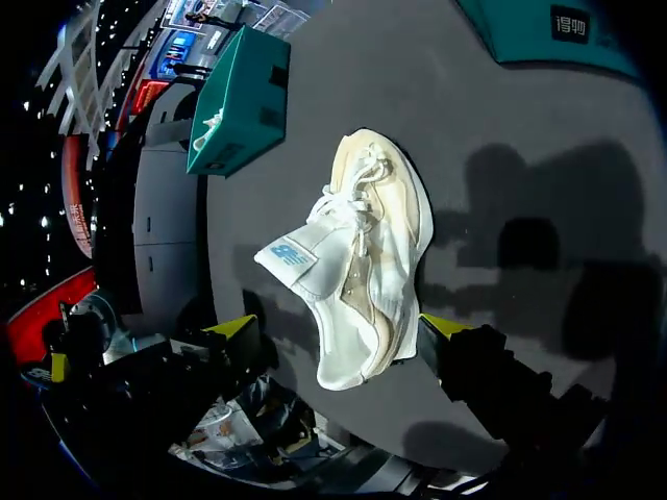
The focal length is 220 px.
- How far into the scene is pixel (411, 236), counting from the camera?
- About 0.210 m.
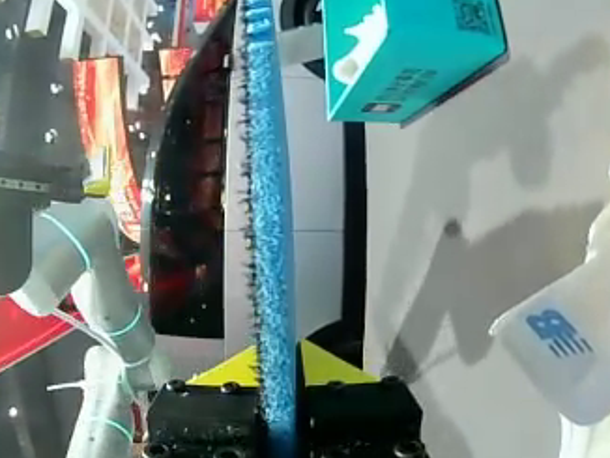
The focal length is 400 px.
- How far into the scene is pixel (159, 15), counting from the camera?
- About 6.110 m.
